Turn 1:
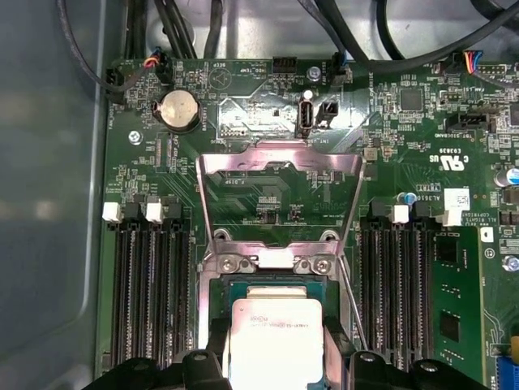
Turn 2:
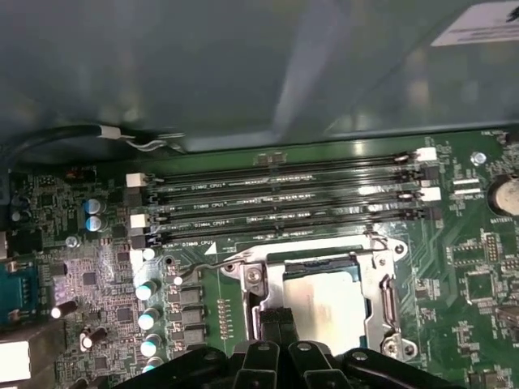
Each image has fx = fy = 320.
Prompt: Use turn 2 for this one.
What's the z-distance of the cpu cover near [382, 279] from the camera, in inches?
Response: 6.8

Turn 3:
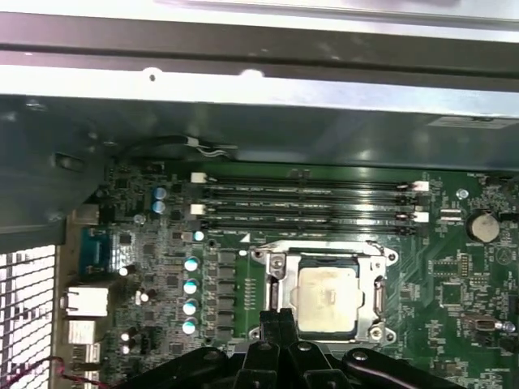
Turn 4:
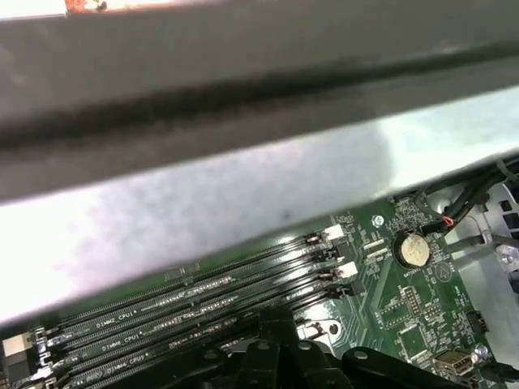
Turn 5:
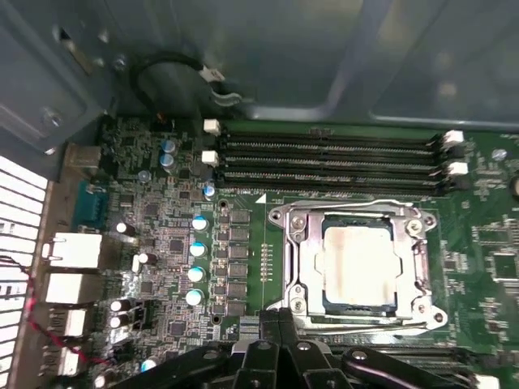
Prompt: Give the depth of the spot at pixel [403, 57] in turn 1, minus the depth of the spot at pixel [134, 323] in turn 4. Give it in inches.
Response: 1.0

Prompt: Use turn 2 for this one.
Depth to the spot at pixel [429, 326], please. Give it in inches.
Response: 7.0

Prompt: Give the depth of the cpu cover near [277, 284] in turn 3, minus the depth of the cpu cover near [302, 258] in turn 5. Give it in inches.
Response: 1.3

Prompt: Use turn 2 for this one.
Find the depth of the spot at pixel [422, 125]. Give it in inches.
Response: 6.7

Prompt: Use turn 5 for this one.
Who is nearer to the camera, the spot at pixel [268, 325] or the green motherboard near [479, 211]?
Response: spot at pixel [268, 325]

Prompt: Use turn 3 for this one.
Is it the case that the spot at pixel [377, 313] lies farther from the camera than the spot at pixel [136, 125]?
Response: yep

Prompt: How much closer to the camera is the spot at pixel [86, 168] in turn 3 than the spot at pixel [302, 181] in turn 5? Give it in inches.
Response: 1.7

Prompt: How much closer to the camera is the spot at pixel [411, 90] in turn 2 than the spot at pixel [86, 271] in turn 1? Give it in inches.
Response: 1.8

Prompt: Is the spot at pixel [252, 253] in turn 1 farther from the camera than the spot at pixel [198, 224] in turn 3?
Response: nope

